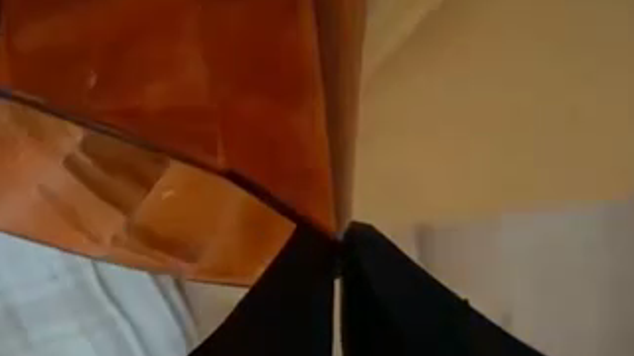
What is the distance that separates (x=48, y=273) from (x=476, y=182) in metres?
0.239

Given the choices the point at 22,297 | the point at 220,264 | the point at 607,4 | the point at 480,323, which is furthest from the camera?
the point at 22,297

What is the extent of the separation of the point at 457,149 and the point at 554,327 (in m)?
0.130

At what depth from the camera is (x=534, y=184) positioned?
0.334 metres

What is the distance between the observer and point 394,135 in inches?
12.58

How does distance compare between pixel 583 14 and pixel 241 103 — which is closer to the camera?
pixel 241 103

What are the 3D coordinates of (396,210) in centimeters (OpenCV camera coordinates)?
(4.1, 1.7, 33.8)

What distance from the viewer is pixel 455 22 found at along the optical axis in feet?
0.947

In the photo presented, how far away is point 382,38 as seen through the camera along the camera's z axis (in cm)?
29.8

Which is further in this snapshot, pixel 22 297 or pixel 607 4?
pixel 22 297

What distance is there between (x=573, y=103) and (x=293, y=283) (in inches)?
10.59

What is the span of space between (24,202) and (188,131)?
0.054m

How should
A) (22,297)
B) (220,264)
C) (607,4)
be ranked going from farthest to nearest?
1. (22,297)
2. (607,4)
3. (220,264)

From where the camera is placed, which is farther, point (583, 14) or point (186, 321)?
point (186, 321)

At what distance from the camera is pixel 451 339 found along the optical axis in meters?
0.068

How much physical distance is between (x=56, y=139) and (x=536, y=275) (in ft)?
1.001

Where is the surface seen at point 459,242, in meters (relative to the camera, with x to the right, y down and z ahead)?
(0.077, 0.035, 0.356)

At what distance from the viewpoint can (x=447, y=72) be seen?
30.3 centimetres

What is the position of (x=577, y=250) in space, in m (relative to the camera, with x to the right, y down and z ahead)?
(0.141, 0.039, 0.355)

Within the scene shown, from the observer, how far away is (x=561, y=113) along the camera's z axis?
12.42 inches

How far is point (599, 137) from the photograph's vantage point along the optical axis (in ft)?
1.055

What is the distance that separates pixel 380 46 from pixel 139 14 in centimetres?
23.2

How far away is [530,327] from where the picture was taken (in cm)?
37.6
